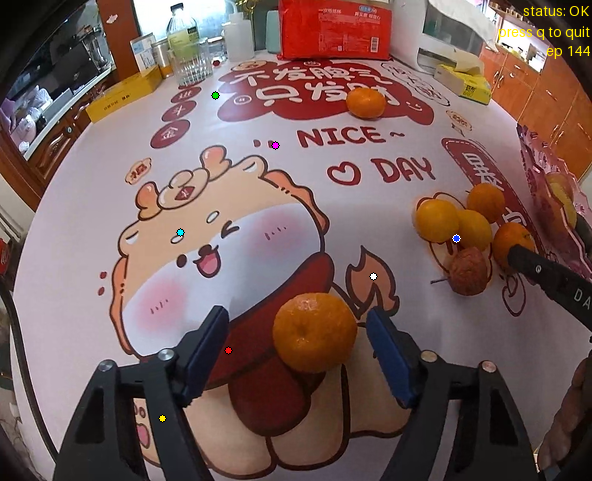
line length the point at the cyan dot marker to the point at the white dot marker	5.7 inches
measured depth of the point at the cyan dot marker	6.3 inches
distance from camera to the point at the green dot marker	10.7 inches
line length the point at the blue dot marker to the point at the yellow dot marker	8.1 inches
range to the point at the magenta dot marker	8.0 inches
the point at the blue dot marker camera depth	5.9 inches
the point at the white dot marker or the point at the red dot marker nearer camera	The point at the red dot marker
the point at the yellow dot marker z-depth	1.7 inches
